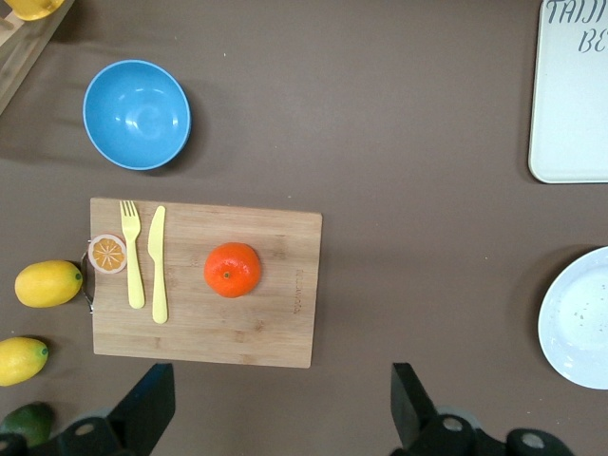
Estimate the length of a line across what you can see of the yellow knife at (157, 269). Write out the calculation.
Physical size ≈ 16.9 cm
Opposite edges: (156, 210), (159, 323)
Size in the image = √((159 − 156)² + (323 − 210)²) = 113 px
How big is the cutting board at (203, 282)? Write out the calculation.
Physical size ≈ 32.6 cm
Opposite edges: (95, 275), (316, 291)
Size in the image = √((316 − 95)² + (291 − 275)²) = 222 px
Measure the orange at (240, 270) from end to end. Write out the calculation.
Physical size ≈ 7.4 cm
Opposite edges: (204, 270), (260, 270)
Size in the image = 260 − 204 = 56 px
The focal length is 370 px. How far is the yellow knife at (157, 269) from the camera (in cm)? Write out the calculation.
Depth = focal length × physical size / size in the image = 370 × 16.9 / 113 = 55.3 cm
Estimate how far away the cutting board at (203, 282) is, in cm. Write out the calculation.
Depth = focal length × physical size / size in the image = 370 × 32.6 / 222 = 54.3 cm
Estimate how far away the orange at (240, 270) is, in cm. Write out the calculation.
Depth = focal length × physical size / size in the image = 370 × 7.4 / 56 = 48.9 cm
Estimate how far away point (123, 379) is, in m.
0.578
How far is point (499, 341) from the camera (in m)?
0.575
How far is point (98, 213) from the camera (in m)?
0.524
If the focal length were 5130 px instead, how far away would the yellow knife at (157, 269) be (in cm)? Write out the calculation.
Depth = focal length × physical size / size in the image = 5130 × 16.9 / 113 = 767.2 cm
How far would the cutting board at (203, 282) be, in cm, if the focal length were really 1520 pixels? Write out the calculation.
Depth = focal length × physical size / size in the image = 1520 × 32.6 / 222 = 223.2 cm
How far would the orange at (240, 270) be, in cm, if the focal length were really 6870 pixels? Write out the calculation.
Depth = focal length × physical size / size in the image = 6870 × 7.4 / 56 = 907.8 cm
